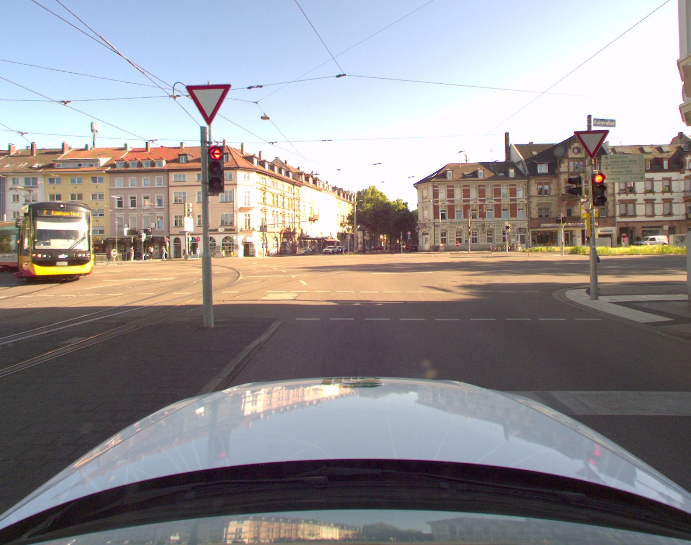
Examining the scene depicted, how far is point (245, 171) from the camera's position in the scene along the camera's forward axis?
57.5 meters

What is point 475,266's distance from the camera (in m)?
19.5

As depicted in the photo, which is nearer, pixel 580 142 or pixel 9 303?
pixel 580 142

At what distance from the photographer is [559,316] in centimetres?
722

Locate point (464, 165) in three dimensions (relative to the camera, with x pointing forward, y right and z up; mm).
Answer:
(60294, 20464, 18291)

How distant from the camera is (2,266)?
80.1ft

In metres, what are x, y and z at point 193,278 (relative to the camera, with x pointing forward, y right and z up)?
(16.25, -6.84, -0.22)

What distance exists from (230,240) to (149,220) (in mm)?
13650

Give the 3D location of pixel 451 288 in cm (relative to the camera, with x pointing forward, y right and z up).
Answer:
(1135, 335, -48)

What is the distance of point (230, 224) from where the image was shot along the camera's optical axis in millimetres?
57767

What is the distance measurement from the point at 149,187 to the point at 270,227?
807 inches

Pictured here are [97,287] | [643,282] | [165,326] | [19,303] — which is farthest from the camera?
[97,287]

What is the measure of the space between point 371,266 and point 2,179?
69849 millimetres

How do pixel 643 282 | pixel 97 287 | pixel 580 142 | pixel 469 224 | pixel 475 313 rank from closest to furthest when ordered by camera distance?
pixel 475 313 < pixel 580 142 < pixel 643 282 < pixel 97 287 < pixel 469 224

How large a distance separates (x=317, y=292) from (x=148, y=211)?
189 feet

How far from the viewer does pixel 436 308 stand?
815 centimetres

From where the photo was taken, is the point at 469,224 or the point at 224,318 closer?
the point at 224,318

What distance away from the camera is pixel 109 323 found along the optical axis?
684 cm

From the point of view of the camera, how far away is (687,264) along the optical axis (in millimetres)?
7692

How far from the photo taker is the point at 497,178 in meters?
56.1

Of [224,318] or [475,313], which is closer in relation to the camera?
[224,318]

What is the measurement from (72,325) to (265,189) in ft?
188

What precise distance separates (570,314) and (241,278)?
1201cm
